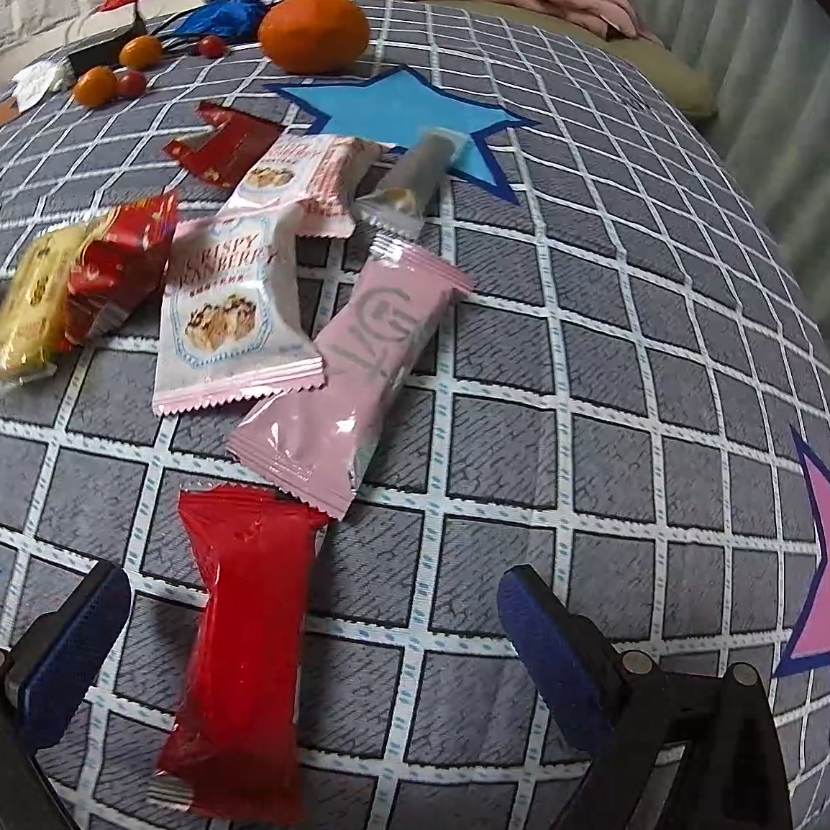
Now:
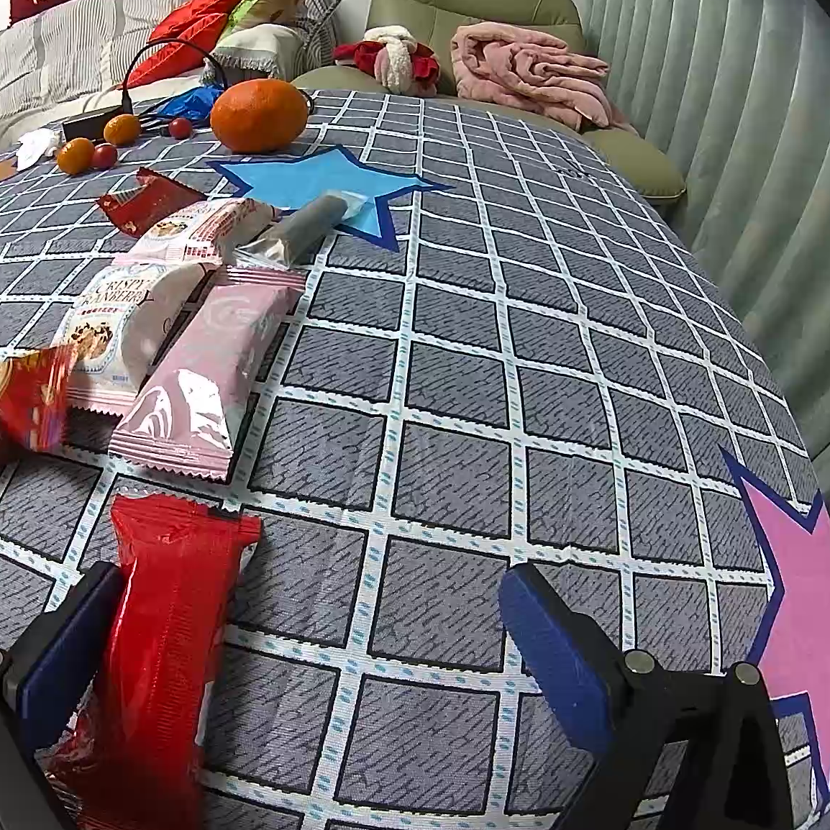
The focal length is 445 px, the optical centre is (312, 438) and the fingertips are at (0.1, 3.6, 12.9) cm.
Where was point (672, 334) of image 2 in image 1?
[754, 307]
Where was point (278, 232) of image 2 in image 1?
[401, 181]
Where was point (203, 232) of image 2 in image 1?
[322, 185]
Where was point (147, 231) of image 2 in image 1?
[240, 180]
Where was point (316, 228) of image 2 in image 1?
[431, 174]
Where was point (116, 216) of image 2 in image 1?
[191, 164]
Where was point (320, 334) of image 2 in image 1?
[476, 313]
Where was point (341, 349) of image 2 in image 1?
[500, 333]
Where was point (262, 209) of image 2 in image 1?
[369, 149]
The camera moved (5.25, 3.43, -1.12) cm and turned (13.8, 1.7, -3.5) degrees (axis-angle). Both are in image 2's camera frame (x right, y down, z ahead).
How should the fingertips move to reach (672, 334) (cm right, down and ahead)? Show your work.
Match in image 1: (754, 307)
Lens distortion: too large to triangulate
Estimated depth ≈ 17.6 cm
Right of the camera ≈ 19.3 cm
Down from the camera ≈ -5.6 cm
From the fingertips = (right, down, depth) − fingertips = (19.3, -5.6, 17.6) − (0.1, 3.6, 12.9) = (19.2, -9.2, 4.7) cm
Would the fingertips close on that exact spot? no
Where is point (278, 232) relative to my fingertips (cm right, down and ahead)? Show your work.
Match in image 1: (401, 181)
Lens distortion: too large to triangulate
Estimated depth ≈ 18.9 cm
Right of the camera ≈ -1.6 cm
Down from the camera ≈ -9.5 cm
From the fingertips = (right, down, depth) − fingertips = (-1.6, -9.5, 18.9) − (0.1, 3.6, 12.9) = (-1.7, -13.1, 6.0) cm
Would the fingertips close on that exact spot? no
